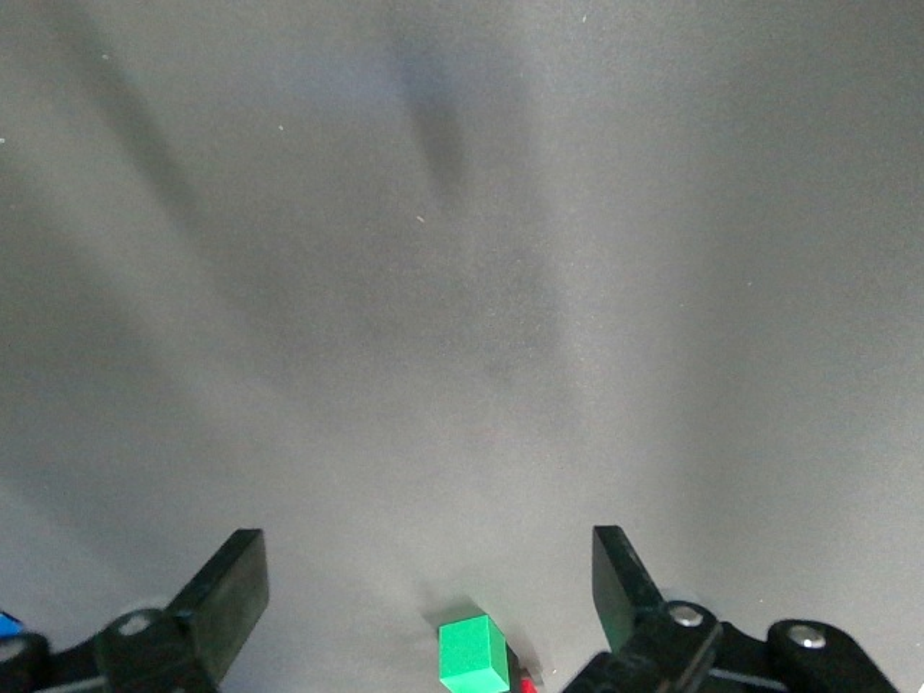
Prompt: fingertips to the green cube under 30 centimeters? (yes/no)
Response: yes

